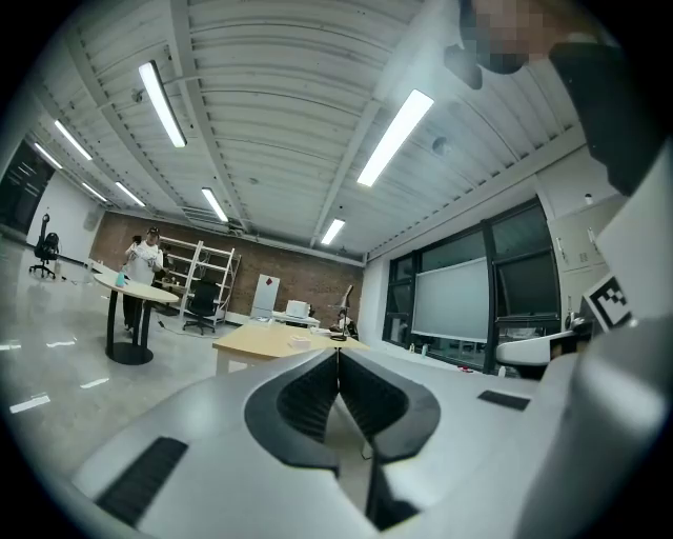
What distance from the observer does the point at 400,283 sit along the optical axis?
384.2 cm

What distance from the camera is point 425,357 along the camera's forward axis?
7.695ft

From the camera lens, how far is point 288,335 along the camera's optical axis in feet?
3.80

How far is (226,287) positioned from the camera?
152.58 inches

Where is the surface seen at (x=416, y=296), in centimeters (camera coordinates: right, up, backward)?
(176.6, -59.2, -319.1)

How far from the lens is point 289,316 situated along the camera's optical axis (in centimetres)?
255.0

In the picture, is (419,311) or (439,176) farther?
(419,311)

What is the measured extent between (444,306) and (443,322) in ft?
0.93

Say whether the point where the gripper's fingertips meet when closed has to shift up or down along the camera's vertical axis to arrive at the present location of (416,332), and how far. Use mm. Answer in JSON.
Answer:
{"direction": "down", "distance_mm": 1237}

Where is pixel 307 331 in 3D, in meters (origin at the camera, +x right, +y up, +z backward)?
(-0.280, -0.622, -1.514)

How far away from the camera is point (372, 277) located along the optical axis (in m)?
4.67

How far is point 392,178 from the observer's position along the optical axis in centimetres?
204.1

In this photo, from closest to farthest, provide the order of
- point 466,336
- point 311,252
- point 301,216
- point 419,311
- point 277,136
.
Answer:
point 277,136 → point 466,336 → point 419,311 → point 301,216 → point 311,252

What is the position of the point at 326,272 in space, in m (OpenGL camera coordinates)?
(-0.286, -0.096, -4.991)

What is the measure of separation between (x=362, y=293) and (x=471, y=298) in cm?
334.1

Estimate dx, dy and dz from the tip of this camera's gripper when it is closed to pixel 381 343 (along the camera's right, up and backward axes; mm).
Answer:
(1135, -1817, -3561)

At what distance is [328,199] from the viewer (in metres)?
2.51

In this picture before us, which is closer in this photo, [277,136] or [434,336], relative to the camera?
[277,136]

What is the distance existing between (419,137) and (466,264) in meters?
2.09

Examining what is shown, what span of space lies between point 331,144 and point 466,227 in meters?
2.56

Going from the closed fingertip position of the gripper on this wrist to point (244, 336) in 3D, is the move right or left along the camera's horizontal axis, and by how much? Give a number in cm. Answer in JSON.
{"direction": "left", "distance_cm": 56.4}

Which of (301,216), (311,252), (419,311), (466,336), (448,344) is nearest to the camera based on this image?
(466,336)

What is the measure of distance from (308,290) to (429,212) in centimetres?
373.7

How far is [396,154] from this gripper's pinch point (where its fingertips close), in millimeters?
2254

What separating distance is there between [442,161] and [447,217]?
1.03 m

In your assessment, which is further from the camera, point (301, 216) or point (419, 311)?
point (301, 216)

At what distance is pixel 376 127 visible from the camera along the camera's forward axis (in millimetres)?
1363
